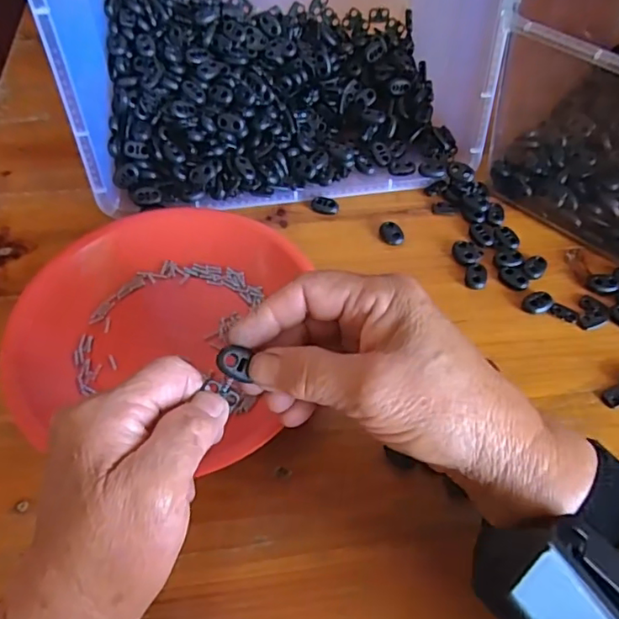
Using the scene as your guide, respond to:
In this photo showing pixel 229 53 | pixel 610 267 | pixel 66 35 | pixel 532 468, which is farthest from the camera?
pixel 229 53

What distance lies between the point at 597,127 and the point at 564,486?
13.96 inches

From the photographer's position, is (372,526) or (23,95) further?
(23,95)

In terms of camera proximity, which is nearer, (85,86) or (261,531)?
(261,531)

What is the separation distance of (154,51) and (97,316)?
0.21 metres

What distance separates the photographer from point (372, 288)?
241 millimetres

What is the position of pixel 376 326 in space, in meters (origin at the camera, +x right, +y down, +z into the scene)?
(0.028, 0.007, 0.237)

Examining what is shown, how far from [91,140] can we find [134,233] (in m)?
0.07

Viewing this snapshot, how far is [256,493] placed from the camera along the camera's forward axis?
0.32 meters

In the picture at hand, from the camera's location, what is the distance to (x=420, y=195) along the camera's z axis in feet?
1.50

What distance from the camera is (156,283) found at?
0.40 meters

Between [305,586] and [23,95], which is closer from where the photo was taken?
[305,586]

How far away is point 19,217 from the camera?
0.44 meters

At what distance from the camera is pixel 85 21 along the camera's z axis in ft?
1.28

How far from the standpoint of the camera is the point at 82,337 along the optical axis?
370 mm

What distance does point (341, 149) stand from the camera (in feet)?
1.48

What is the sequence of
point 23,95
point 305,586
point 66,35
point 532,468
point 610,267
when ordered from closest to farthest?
1. point 532,468
2. point 305,586
3. point 66,35
4. point 610,267
5. point 23,95

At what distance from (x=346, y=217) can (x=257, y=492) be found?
0.22m

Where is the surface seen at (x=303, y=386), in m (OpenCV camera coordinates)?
(-0.003, 0.032, 0.235)

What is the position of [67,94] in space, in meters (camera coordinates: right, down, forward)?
(-0.156, -0.139, 0.361)

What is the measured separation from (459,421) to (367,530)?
0.12 m

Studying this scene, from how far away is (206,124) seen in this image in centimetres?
43.3

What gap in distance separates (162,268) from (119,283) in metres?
0.03
